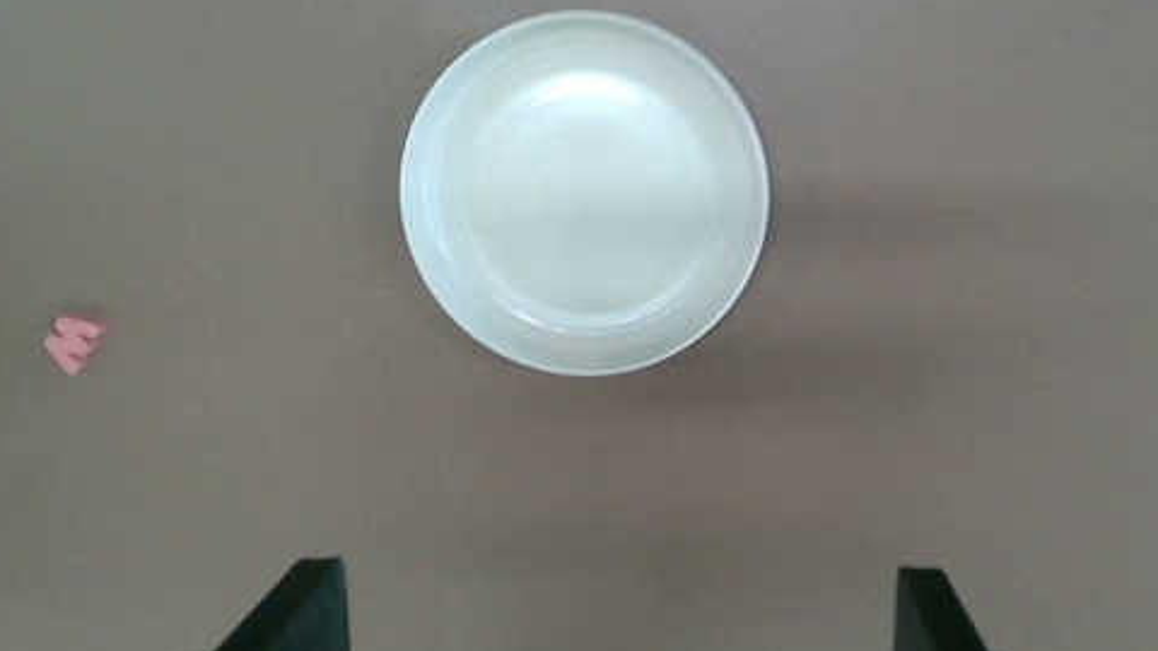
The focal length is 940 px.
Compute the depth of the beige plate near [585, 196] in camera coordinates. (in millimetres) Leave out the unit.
523
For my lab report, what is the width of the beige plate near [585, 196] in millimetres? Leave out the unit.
200
